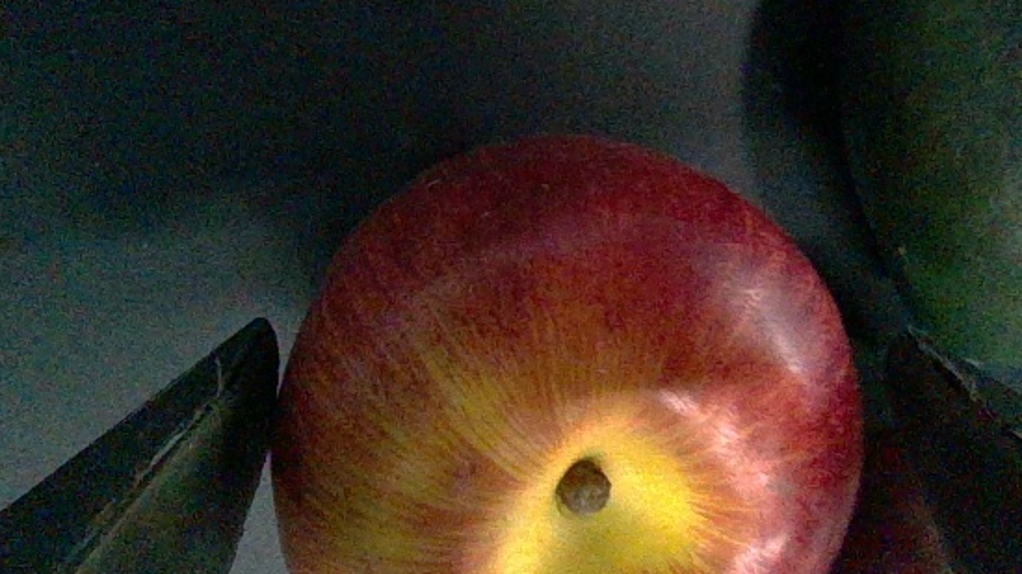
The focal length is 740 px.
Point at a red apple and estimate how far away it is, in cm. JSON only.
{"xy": [569, 381], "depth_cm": 7.1}
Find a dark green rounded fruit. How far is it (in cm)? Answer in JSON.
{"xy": [995, 104], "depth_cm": 10.8}
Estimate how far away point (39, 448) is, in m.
0.12
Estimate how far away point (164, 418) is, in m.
0.08
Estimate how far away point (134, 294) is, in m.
0.12
